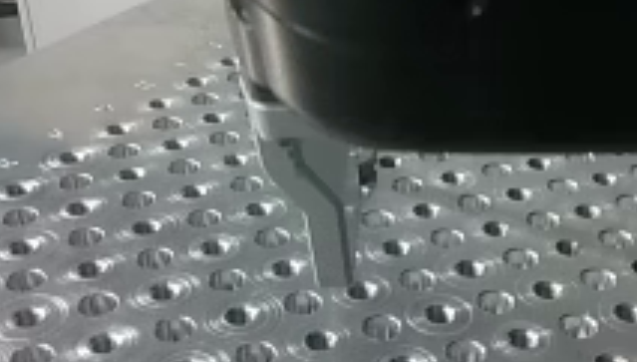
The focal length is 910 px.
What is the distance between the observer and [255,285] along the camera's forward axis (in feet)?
0.709

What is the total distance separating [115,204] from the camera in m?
0.248

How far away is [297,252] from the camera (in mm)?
227

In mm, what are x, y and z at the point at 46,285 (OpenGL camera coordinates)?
(-61, -24, -218)

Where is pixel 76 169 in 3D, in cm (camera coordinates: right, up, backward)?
(-6.6, 0.3, -26.4)

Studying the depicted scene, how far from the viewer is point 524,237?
0.231 m

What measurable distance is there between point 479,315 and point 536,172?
0.231ft

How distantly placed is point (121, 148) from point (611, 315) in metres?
0.149

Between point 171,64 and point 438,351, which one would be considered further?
point 171,64

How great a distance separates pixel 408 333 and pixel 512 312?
2.6cm

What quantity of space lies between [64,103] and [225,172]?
0.225 ft

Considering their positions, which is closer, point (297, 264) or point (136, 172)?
point (297, 264)

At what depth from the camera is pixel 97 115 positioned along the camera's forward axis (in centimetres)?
29.3

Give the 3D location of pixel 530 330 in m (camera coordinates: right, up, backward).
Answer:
(0.047, -0.034, -0.199)

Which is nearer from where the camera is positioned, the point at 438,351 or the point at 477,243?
the point at 438,351

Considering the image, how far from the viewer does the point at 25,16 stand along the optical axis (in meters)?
1.755

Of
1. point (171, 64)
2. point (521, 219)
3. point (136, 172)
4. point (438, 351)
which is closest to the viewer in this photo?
point (438, 351)

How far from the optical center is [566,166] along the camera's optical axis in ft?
0.860

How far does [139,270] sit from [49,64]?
12.9 cm

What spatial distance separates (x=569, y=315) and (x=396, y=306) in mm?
40

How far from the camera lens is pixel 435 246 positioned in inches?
9.00

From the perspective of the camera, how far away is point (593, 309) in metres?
0.205

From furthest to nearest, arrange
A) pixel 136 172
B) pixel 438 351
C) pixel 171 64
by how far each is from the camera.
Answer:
1. pixel 171 64
2. pixel 136 172
3. pixel 438 351
